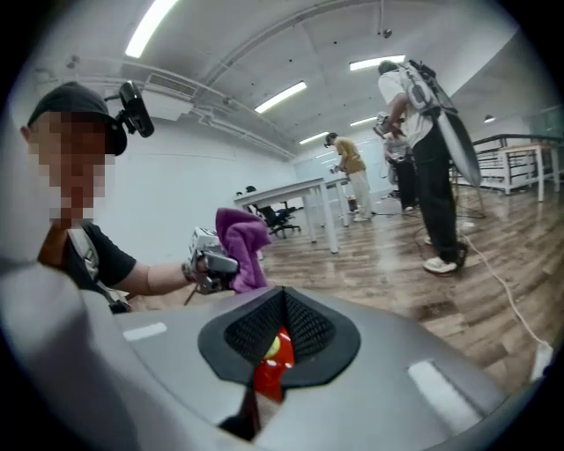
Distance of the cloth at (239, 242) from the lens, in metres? 0.199 metres.
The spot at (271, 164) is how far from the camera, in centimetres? 483.6 centimetres.
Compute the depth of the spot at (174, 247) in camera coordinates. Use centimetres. 179.7 centimetres.
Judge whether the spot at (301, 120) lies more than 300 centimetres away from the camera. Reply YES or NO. YES.
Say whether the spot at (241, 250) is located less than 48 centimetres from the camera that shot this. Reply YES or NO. YES.
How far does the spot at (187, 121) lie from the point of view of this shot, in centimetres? 209.2 centimetres.
